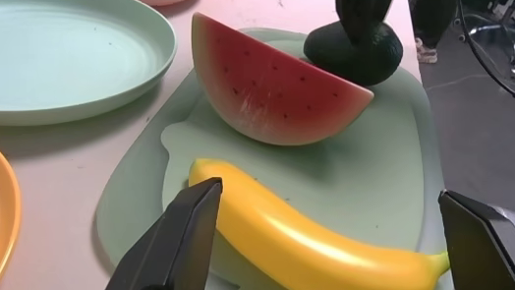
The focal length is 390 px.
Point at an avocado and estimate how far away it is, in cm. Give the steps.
Position in the image: (368, 62)
Endpoints: (304, 53), (402, 55)
Apparent size = sqrt((402 - 304)^2 + (55 - 53)^2) = 98 px
True size ≈ 8.9 cm
Distance = focal length * true size / apparent size = 390 * 8.9 / 98 = 35.4 cm
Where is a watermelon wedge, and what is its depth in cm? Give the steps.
Position in the image: (273, 96)
Endpoints: (193, 61), (343, 129)
Apparent size = sqrt((343 - 193)^2 + (129 - 61)^2) = 165 px
True size ≈ 11.6 cm
Distance = focal length * true size / apparent size = 390 * 11.6 / 165 = 27.4 cm
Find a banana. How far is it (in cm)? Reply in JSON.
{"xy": [350, 276], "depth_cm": 18.0}
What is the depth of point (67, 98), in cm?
27.4
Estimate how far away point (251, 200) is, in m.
0.202
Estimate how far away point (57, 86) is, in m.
0.282
